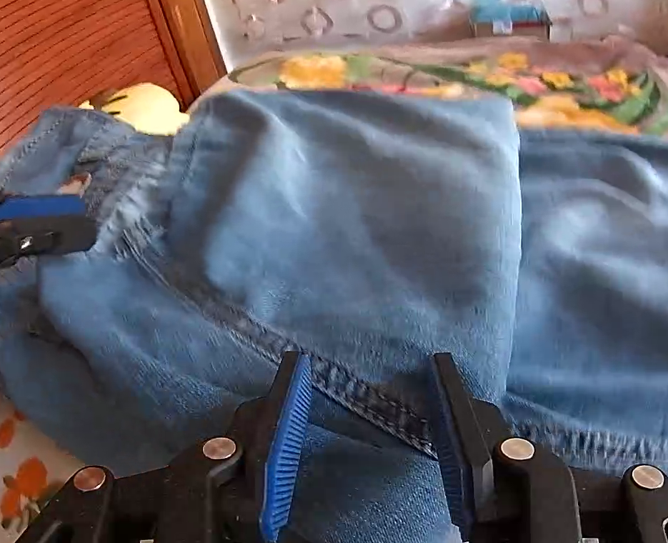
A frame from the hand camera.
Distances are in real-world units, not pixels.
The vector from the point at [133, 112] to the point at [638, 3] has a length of 1.87 m.
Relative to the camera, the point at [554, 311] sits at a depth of 0.18 m.
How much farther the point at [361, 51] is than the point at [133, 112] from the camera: 0.40 m.
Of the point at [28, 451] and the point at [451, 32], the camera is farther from the point at [451, 32].
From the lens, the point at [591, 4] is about 1.36 m away.
